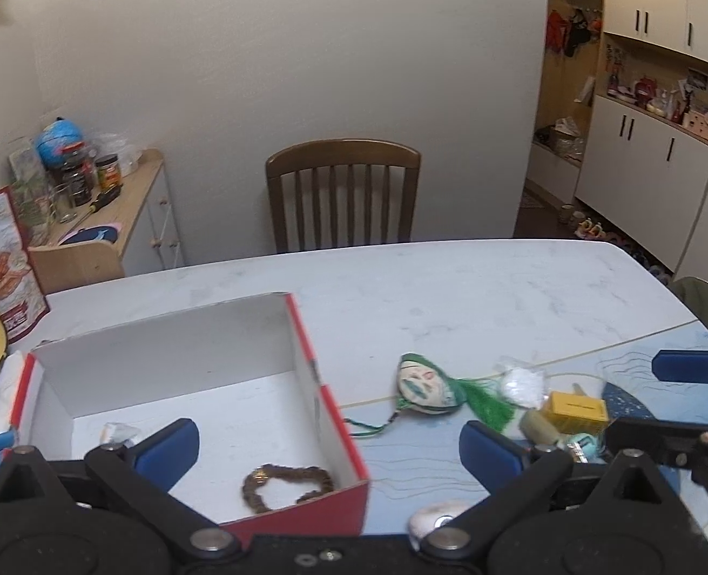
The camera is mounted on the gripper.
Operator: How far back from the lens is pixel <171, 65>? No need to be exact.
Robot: approximately 91 cm
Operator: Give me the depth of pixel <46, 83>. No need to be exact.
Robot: approximately 78 cm
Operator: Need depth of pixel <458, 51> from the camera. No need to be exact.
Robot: approximately 110 cm
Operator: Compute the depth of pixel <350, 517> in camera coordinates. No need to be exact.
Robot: approximately 25 cm
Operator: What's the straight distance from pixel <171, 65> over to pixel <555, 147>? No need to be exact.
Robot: approximately 268 cm
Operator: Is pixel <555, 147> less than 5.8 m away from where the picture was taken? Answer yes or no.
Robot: yes
